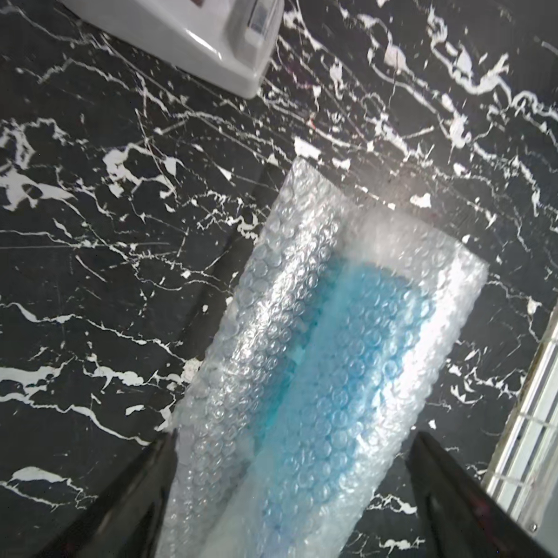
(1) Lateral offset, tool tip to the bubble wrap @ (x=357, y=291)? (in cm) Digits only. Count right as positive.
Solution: 4.0
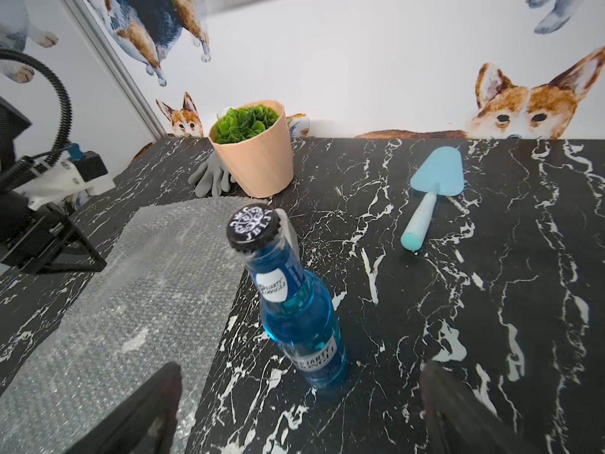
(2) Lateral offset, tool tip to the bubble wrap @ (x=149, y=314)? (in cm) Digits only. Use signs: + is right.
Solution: -23.4
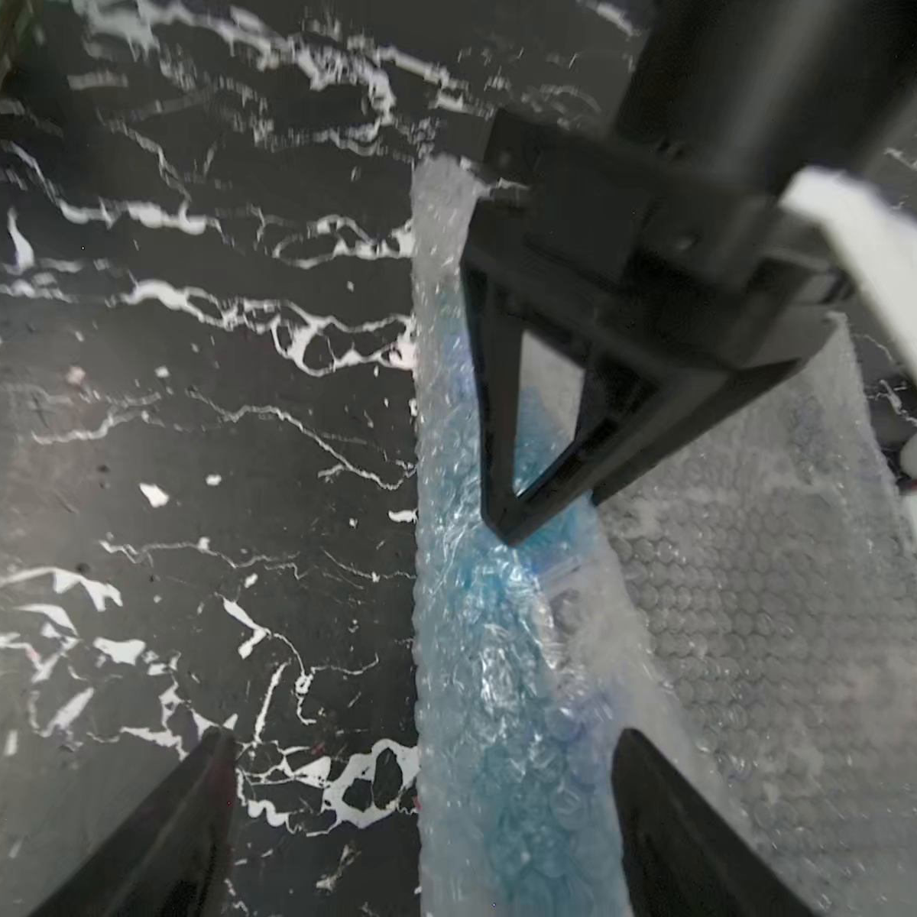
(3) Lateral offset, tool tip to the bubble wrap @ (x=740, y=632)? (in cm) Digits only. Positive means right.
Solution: 15.1
